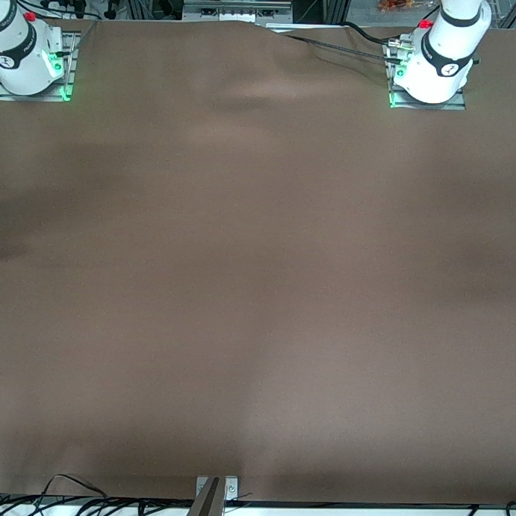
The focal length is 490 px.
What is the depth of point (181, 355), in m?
1.040
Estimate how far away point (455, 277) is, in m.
1.097
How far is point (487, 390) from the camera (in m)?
1.020
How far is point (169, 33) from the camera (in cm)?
130.1
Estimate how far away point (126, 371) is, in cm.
103.3
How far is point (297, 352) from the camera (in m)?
1.045
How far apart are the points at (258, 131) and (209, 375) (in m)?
0.607
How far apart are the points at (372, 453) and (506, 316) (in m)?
0.424
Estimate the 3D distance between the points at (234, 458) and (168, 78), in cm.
92.9
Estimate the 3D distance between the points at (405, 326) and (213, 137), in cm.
63.5
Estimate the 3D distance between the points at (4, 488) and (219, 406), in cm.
45.0
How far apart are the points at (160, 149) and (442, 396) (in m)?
0.852
